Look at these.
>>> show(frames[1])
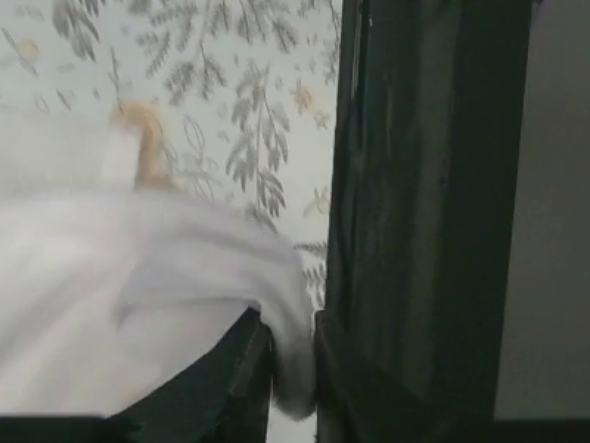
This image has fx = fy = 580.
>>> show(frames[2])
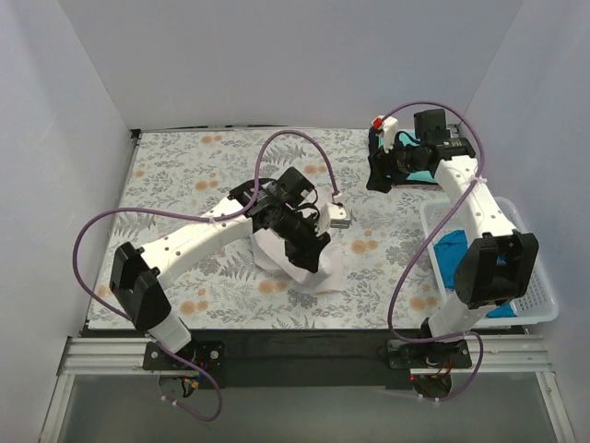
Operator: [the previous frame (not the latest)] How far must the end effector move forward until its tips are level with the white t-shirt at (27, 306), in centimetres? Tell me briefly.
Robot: About 6.2 centimetres along the axis.
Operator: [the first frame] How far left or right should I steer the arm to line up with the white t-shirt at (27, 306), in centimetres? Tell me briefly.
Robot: It comes to 11.7 centimetres to the left.
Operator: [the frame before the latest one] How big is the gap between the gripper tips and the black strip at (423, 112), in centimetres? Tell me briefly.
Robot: I'd put it at 25.3 centimetres.
